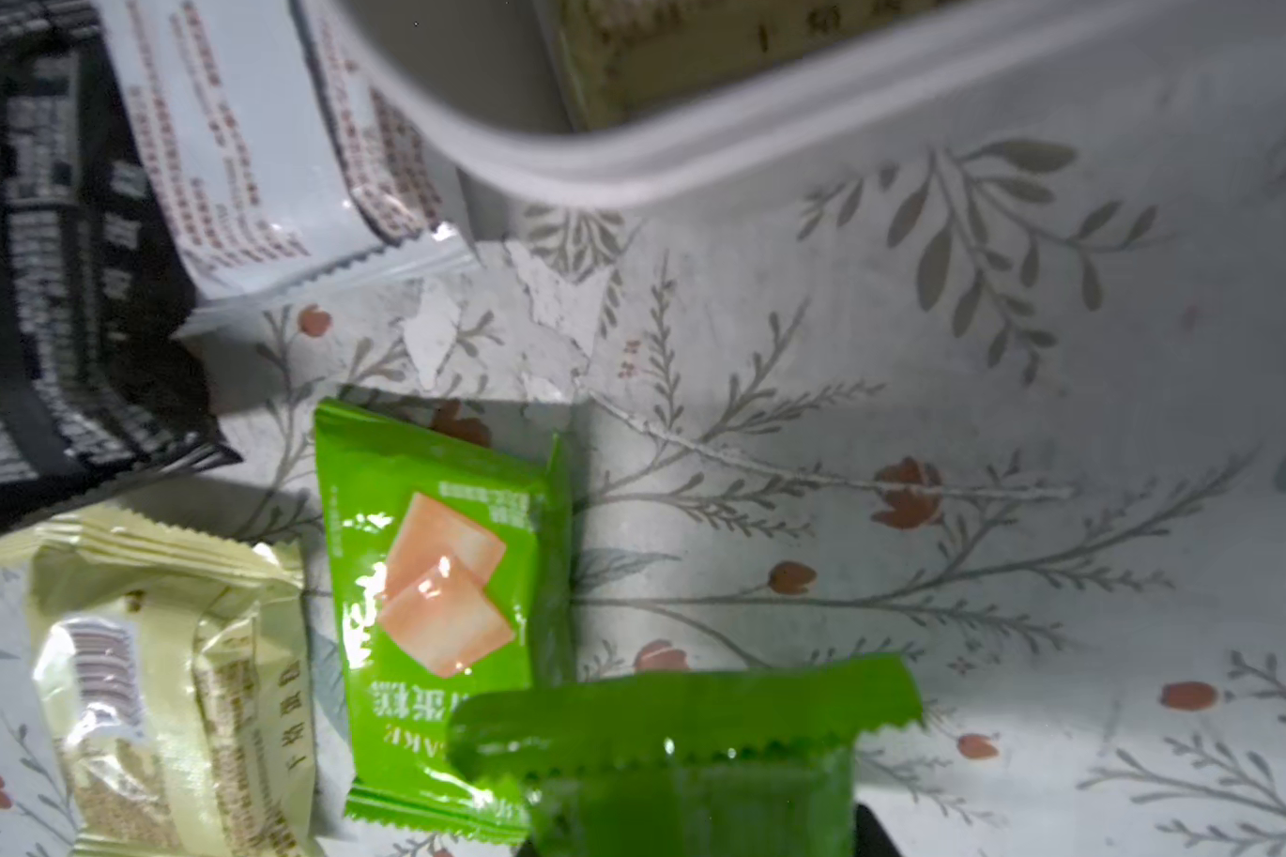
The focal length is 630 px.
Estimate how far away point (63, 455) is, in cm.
9.9
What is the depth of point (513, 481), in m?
0.103
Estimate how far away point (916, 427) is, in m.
0.105
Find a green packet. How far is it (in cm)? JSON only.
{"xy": [445, 516], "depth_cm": 10.6}
